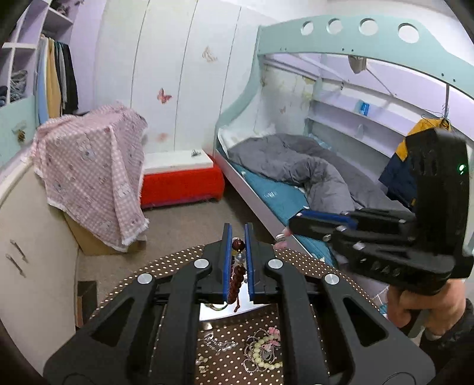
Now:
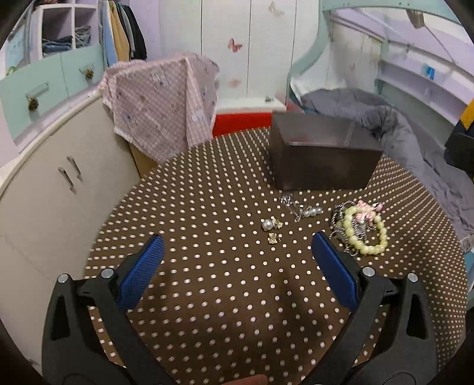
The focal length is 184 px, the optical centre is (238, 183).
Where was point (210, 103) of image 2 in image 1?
[137, 163]
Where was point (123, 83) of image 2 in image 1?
[52, 149]
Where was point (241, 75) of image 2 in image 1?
[169, 129]
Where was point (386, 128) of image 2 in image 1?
[315, 179]
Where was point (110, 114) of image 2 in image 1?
[42, 183]
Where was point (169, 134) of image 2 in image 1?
[99, 205]
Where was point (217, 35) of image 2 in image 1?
[148, 84]
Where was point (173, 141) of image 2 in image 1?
[103, 213]
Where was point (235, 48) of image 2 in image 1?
[165, 99]
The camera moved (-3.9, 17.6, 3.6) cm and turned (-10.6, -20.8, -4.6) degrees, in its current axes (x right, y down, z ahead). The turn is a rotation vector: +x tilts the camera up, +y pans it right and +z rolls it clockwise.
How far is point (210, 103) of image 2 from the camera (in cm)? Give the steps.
Same point in image 1: (137, 163)
Lens distortion: too large to triangulate
Depth ≈ 118.9 cm
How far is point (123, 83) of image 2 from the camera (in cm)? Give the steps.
Same point in image 1: (52, 149)
Lens distortion: too large to triangulate
Depth ≈ 68.8 cm
